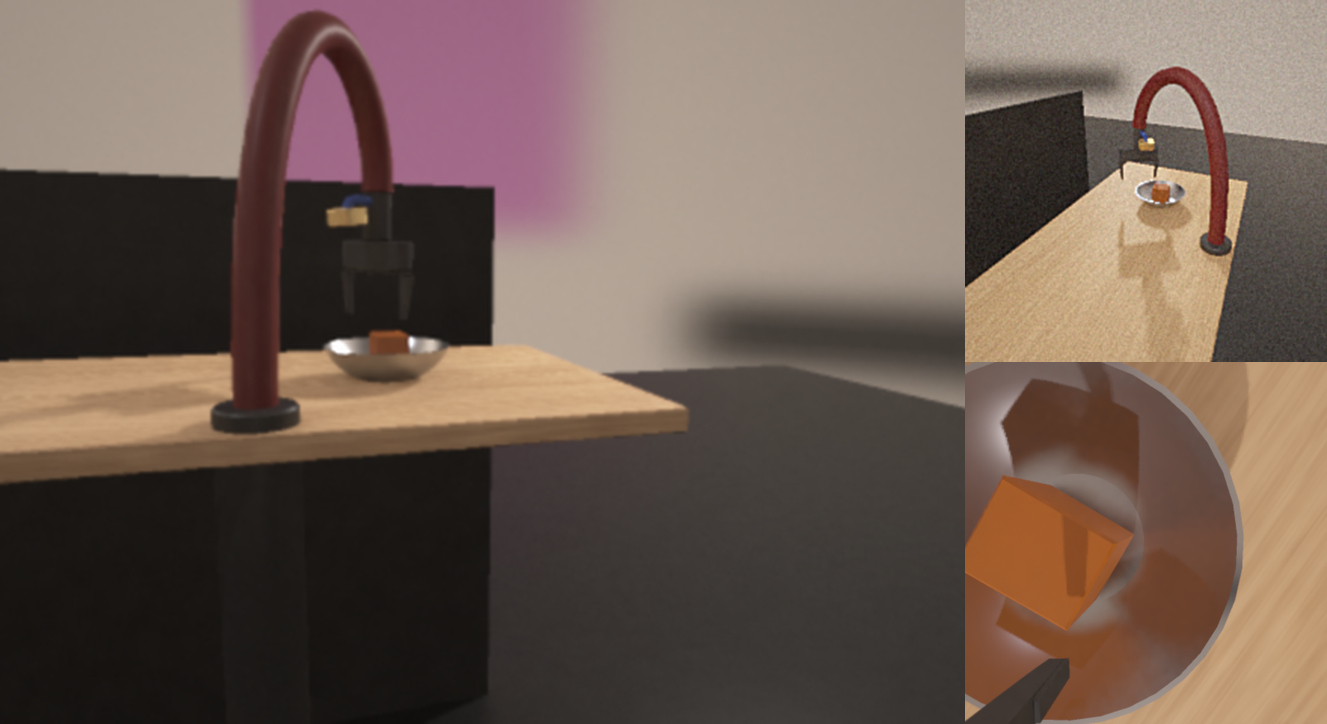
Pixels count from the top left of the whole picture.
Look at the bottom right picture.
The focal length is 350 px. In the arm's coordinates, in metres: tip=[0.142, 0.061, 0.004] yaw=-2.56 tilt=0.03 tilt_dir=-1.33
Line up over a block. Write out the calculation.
Block: at (1043, 549)
Spot straight below the gripper: (1202, 633)
Offset right in the image ≈ -0.070 m
Offset up in the image ≈ 0.045 m
Image right, in the arm's axes = (cos(yaw), sin(yaw)) = (cos(-2.56), sin(-2.56)) = (-0.836, -0.549)
Image up, in the arm's axes = (-sin(yaw), cos(yaw)) = (0.549, -0.836)
Move = offset right × image right + offset up × image up = -0.070 × (-0.836, -0.549) + 0.045 × (0.549, -0.836) = (0.083, 0.001) m
Target = tip + move = (0.142, 0.061) + (0.083, 0.001) = (0.225, 0.062) m
Distance to move = √(0.083² + 0.001²) = 0.083 m
Lined up already (within 0.02 m)? 0.083 ≥ 0.02, so no
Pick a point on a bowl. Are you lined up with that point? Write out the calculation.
Bowl: at (1106, 467)
Spot straight below the gripper: (1202, 633)
Offset right in the image ≈ -0.053 m
Offset up in the image ≈ 0.086 m
Image right, in the arm's axes = (cos(yaw), sin(yaw)) = (cos(-2.56), sin(-2.56)) = (-0.836, -0.549)
Image up, in the arm's axes = (-sin(yaw), cos(yaw)) = (0.549, -0.836)
Move = offset right × image right + offset up × image up = -0.053 × (-0.836, -0.549) + 0.086 × (0.549, -0.836) = (0.092, -0.043) m
Target = tip + move = (0.142, 0.061) + (0.092, -0.043) = (0.234, 0.018) m
Distance to move = √(0.092² + (-0.043)²) = 0.102 m
Lined up (within 0.02 m)? 0.102 ≥ 0.02, so no
